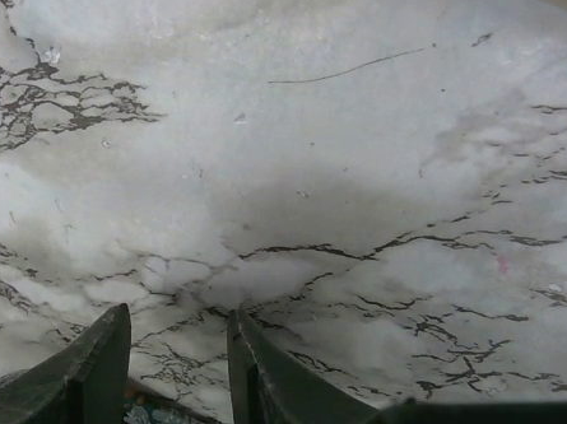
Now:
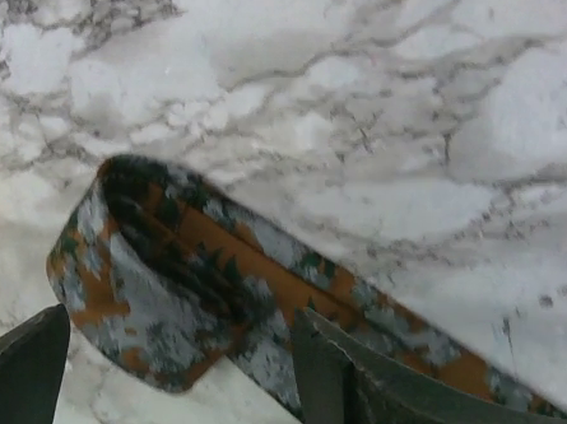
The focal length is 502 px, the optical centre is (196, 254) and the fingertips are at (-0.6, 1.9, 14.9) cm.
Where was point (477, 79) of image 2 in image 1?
out of view
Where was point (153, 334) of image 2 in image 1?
out of view
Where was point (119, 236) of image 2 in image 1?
out of view
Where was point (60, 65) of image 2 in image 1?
out of view
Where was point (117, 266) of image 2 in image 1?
out of view
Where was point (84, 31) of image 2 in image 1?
out of view
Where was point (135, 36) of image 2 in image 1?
[76, 140]
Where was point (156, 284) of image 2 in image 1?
out of view
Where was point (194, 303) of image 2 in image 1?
out of view
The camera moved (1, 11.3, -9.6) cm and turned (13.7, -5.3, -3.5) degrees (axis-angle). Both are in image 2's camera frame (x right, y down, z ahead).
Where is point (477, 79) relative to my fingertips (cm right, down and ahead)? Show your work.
Same point in image 1: out of view, so can't triangulate
Estimated depth ≈ 18.7 cm
Right of the camera ≈ 10.6 cm
Down from the camera ≈ -6.6 cm
From the fingertips = (right, down, depth) - fingertips = (10.6, -6.6, 18.7) - (-0.6, 1.9, 14.9) = (11.2, -8.5, 3.8) cm
Between the fingers? no
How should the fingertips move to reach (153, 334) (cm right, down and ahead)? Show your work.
Same point in image 1: out of view, so can't triangulate
Estimated depth ≈ 21.5 cm
Right of the camera = (x - centre x) × depth / focal length = (153 - 196) × 21.5 / 502 = -1.8 cm
Down from the camera = (y - centre y) × depth / focal length = (334 - 254) × 21.5 / 502 = 3.4 cm
From the fingertips = (right, down, depth) - fingertips = (-1.8, 3.4, 21.5) - (-0.6, 1.9, 14.9) = (-1.2, 1.5, 6.6) cm
Between the fingers? no
